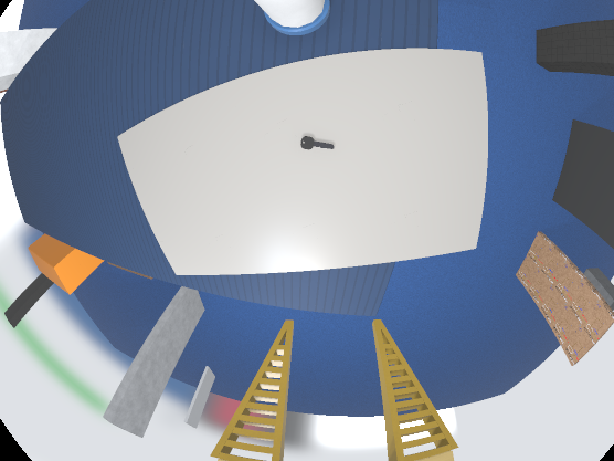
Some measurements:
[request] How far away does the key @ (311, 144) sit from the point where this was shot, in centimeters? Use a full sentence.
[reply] The key @ (311, 144) has a depth from the camera of 31.8 cm.
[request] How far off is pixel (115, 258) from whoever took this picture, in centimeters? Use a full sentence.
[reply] In this image, the depth of pixel (115, 258) is roughly 54.4 cm.
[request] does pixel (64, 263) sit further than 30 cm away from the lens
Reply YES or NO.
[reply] YES
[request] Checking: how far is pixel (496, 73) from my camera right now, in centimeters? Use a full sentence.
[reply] The z-distance from the camera to pixel (496, 73) is 69.7 cm.
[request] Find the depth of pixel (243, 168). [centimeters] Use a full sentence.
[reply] Relative to the camera, pixel (243, 168) sits at a depth of 35.4 cm.
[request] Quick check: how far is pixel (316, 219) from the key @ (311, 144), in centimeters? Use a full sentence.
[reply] A straight line from pixel (316, 219) to the key @ (311, 144) would be 12.5 cm long.
